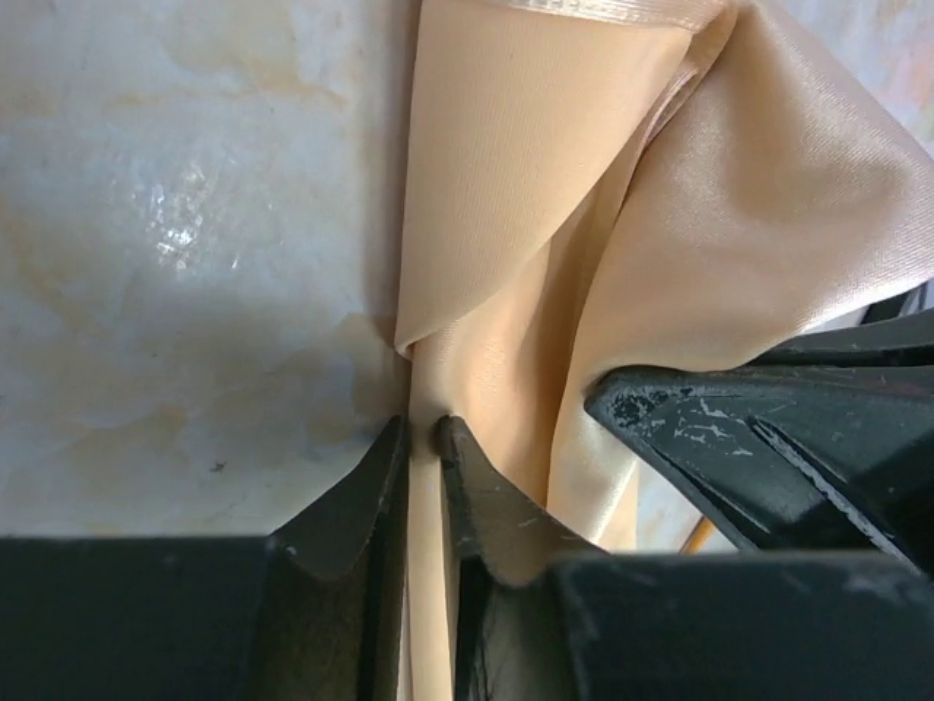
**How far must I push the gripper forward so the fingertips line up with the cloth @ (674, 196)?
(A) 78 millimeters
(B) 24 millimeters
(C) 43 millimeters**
C

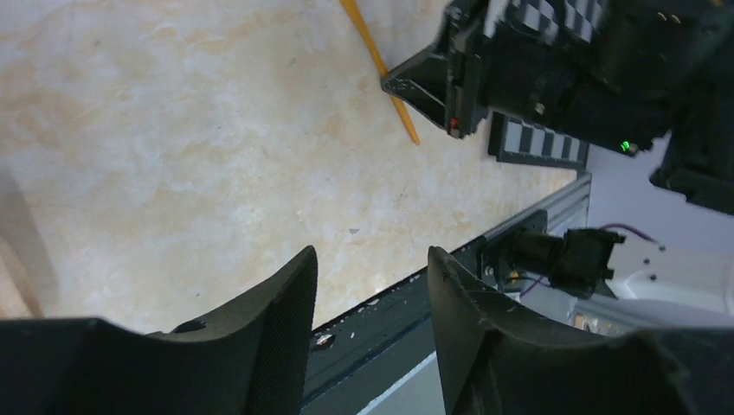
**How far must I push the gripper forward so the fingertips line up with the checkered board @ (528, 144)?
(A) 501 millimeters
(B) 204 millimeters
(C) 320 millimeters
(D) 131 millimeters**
C

